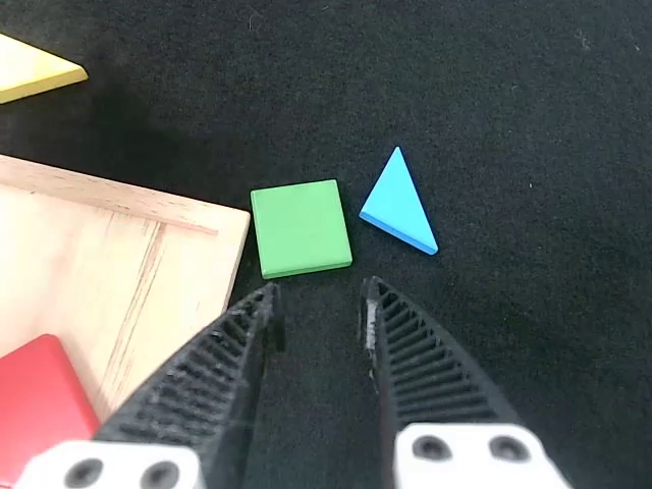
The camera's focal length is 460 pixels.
From where the picture was taken, the blue triangle near <402, 204> is about 18.7 cm away.
The depth of pixel <174, 259> is 18.3 cm.
The real-world distance between pixel <171, 69> and the blue triangle near <402, 204> is approximately 12.2 cm.
Pixel <171, 69> is farther from the camera than pixel <568, 468> by 4.5 cm.
The Euclidean distance from pixel <352, 411> to the green square near <302, 227> measures 7.1 cm.
The camera's distance to the green square near <302, 227> comes out to 18.2 cm.
The range offset of pixel <134, 62> beyond pixel <78, 291> is 3.4 cm.
